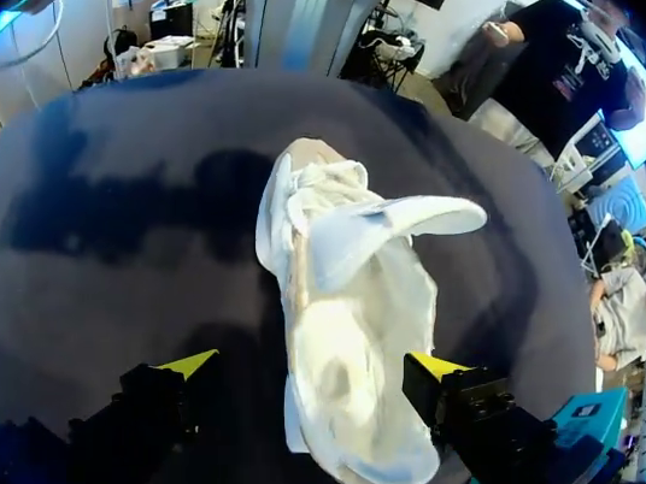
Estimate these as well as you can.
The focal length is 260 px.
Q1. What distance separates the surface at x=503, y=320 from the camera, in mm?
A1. 269 mm.

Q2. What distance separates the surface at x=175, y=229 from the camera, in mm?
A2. 217 mm.

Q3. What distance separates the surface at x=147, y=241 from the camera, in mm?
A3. 205 mm.

